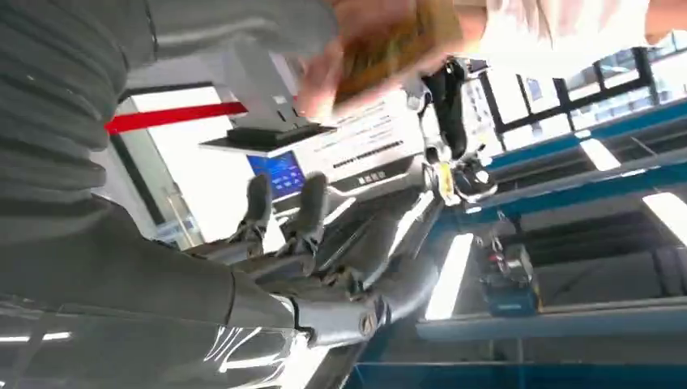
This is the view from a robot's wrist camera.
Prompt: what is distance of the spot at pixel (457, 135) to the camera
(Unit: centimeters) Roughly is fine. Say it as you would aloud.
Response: One hundred eighty centimetres.

